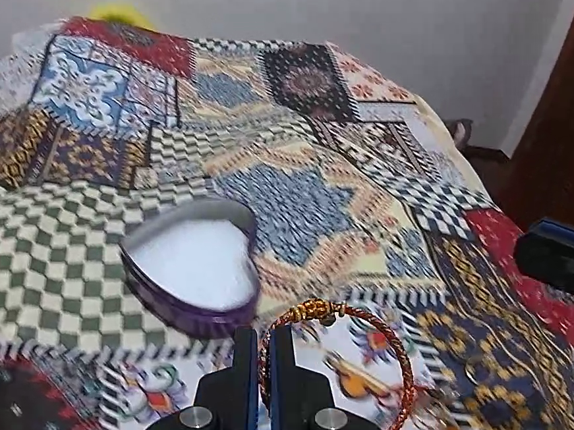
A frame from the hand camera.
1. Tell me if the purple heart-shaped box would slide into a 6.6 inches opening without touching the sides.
yes
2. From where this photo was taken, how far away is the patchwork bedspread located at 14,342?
Around 9 inches.
